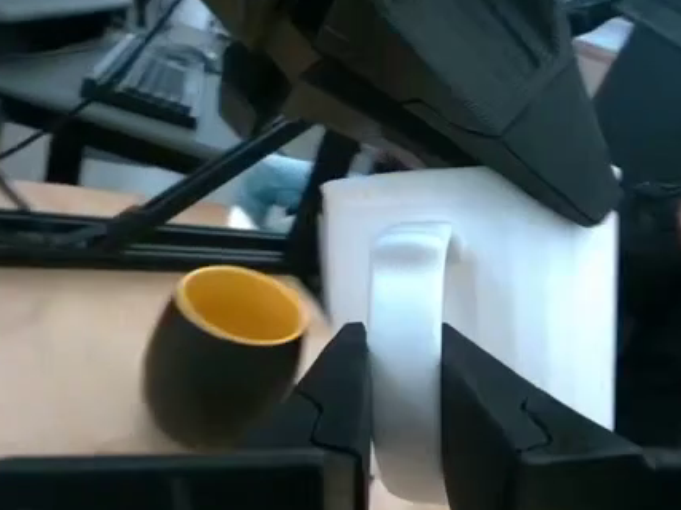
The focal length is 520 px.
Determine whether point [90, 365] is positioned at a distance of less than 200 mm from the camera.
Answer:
No
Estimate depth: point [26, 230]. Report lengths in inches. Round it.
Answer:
19 in or so.
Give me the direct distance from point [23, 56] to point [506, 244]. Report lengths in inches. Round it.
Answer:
approx 37 in
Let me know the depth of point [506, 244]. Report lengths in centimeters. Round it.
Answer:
Looks like 12 cm.
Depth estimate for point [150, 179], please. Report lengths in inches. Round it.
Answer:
It's 29 in away.
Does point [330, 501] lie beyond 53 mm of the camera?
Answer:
No
